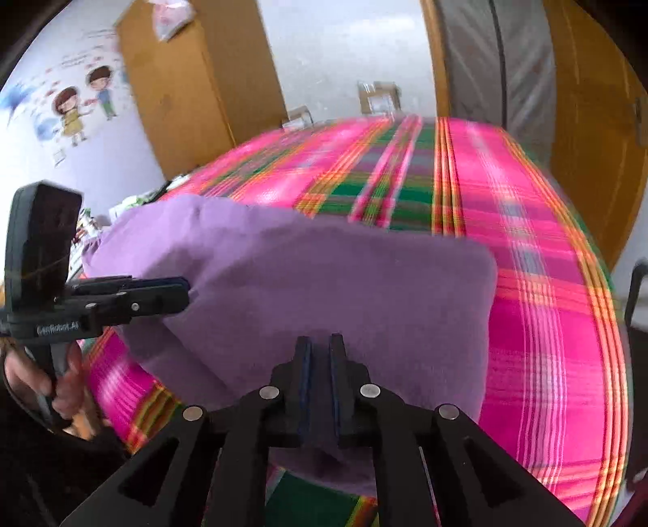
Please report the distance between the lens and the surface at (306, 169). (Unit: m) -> 0.340 metres.
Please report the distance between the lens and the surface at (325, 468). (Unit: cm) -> 8.6 centimetres.
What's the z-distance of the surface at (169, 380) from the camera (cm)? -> 13.0 centimetres.
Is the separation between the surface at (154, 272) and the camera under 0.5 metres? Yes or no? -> Yes.
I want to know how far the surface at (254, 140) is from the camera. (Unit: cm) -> 65.6 centimetres.
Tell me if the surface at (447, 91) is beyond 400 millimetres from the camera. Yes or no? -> Yes.
